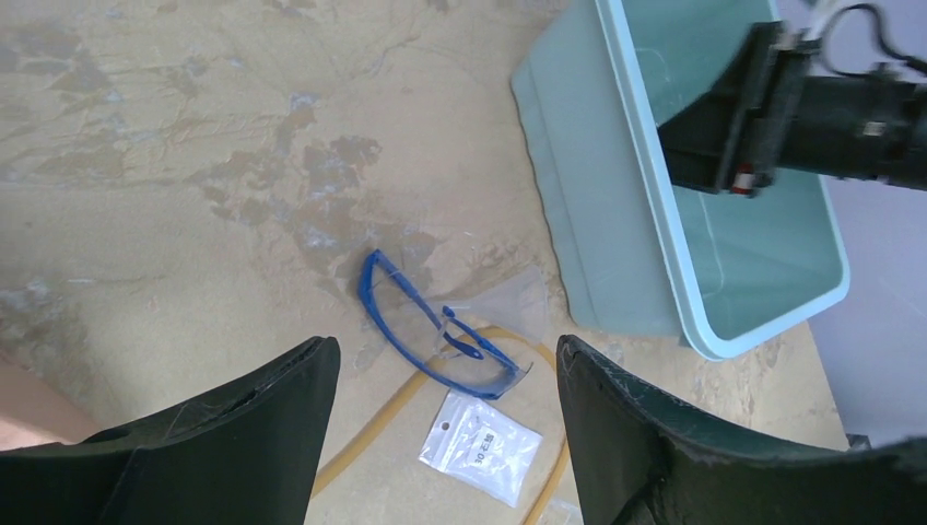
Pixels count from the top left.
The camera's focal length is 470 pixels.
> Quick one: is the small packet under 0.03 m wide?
no
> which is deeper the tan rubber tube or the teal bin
The teal bin lies farther out.
